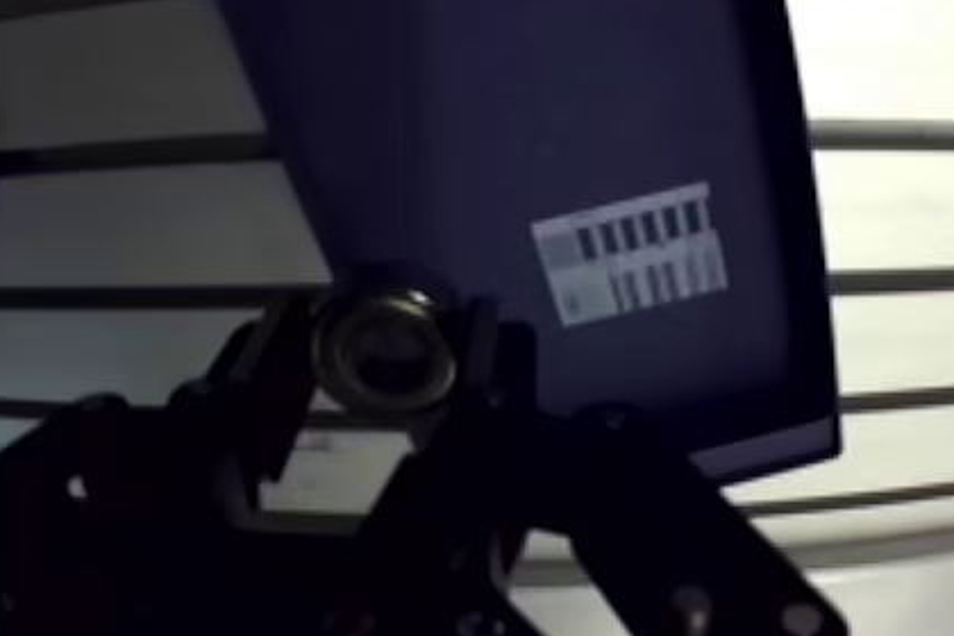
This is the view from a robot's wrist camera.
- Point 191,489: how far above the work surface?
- 141 mm
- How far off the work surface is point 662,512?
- 143 mm
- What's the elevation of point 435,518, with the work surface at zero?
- 148 mm
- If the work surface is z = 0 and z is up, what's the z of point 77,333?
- 0 mm
